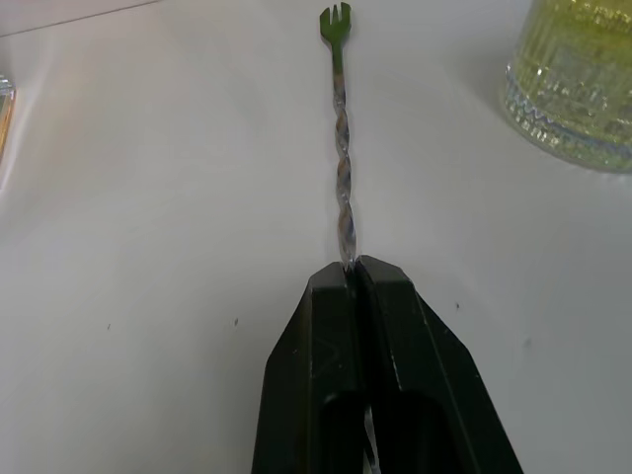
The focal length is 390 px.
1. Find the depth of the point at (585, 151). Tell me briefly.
The range from the camera to the point at (585, 151) is 12.2 cm.
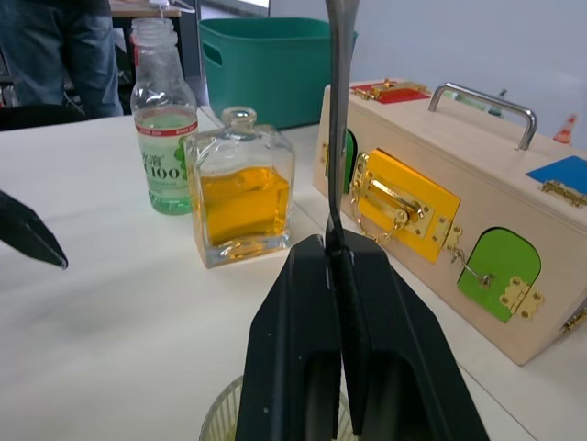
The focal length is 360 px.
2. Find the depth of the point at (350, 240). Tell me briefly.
The range from the camera to the point at (350, 240) is 8.2 cm.
